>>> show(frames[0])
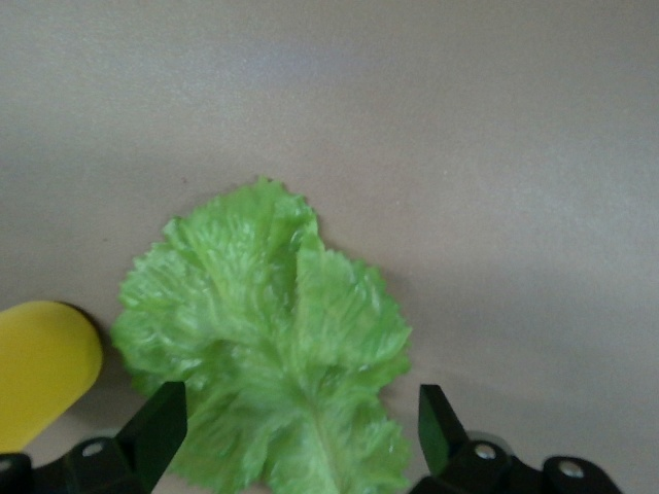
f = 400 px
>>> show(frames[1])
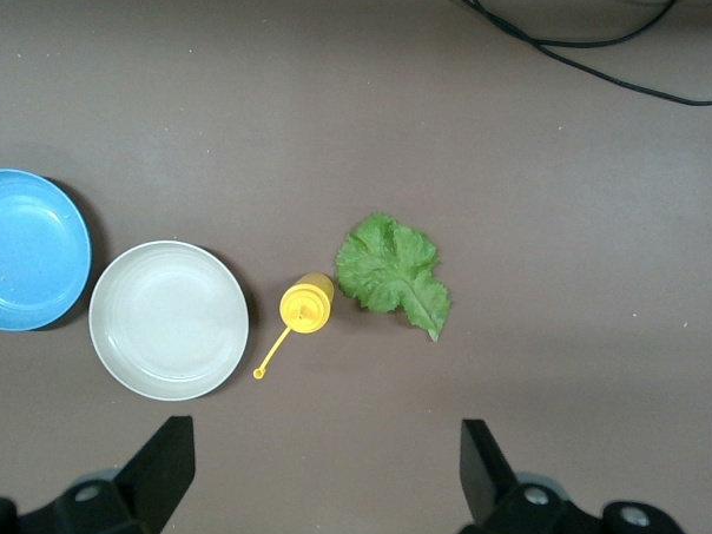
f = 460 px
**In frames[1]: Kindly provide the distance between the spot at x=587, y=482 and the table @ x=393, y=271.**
Approximately 0.375 m

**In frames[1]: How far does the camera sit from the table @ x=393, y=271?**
Approximately 0.556 m

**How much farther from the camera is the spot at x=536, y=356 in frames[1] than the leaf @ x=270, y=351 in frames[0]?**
0.409 m

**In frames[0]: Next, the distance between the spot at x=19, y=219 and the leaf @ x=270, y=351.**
Approximately 0.122 m

